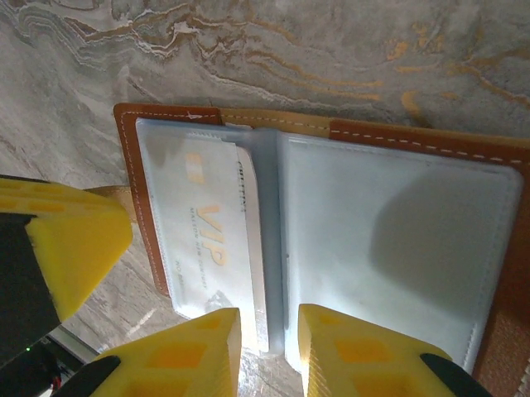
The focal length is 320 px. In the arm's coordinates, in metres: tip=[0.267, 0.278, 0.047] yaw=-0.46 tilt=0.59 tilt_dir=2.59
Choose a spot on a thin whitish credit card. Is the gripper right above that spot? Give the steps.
Thin whitish credit card: at (194, 175)
Where the gripper would land: (302, 283)
Gap right in the picture ~ -0.043 m
Gap up in the picture ~ 0.032 m
Picture right, in the arm's axes = (cos(yaw), sin(yaw)) = (cos(-0.46), sin(-0.46)) = (0.896, -0.444)
Picture up, in the arm's axes = (-sin(yaw), cos(yaw)) = (0.444, 0.896)
Move = gap right * picture right + gap up * picture up = -0.043 * (0.896, -0.444) + 0.032 * (0.444, 0.896) = (-0.024, 0.048) m
Goal = tip + move = (0.267, 0.278) + (-0.024, 0.048) = (0.243, 0.326) m
Length of the move = sqrt((-0.024)**2 + 0.048**2) = 0.054 m
Lined up (within 0.02 m)? 0.054 >= 0.02, so no
